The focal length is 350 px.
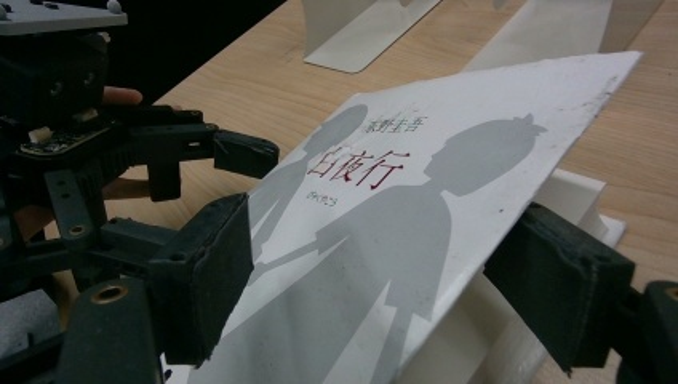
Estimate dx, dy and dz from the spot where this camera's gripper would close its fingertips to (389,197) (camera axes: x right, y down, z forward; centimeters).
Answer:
(0.6, -0.5, -1.2)

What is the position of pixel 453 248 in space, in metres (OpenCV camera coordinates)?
(0.024, 0.012, 0.073)

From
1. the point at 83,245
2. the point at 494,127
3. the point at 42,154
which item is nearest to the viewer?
the point at 494,127

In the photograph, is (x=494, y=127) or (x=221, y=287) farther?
(x=494, y=127)

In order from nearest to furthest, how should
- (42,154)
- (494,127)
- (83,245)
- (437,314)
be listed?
1. (437,314)
2. (494,127)
3. (83,245)
4. (42,154)

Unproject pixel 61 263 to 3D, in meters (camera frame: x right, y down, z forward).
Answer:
(-0.099, 0.026, 0.123)

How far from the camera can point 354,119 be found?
0.190 m

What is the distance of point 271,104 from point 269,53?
119mm

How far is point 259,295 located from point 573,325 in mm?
78

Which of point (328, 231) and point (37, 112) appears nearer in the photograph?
point (328, 231)

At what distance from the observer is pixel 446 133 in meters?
0.108

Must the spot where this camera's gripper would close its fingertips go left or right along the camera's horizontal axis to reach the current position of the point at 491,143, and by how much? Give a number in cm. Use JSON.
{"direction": "right", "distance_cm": 3.1}

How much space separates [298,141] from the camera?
27.8cm

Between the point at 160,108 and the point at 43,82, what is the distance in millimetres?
68

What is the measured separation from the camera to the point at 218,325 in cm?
7.1

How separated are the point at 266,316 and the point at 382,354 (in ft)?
0.135

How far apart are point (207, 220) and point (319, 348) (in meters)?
0.038

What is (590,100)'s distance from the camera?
82 millimetres

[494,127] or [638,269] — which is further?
[638,269]

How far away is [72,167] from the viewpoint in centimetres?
15.7

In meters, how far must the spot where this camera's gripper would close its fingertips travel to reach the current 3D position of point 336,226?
0.012

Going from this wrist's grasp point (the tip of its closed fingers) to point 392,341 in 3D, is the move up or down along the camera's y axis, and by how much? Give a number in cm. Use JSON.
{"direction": "down", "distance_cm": 2.2}

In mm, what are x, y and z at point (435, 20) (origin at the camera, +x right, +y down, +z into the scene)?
(89, -157, 316)

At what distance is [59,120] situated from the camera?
16.7 centimetres

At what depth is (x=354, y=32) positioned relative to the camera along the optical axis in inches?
14.19

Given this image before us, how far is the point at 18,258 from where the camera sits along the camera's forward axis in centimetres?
11.8

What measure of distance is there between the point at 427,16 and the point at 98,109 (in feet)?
0.929
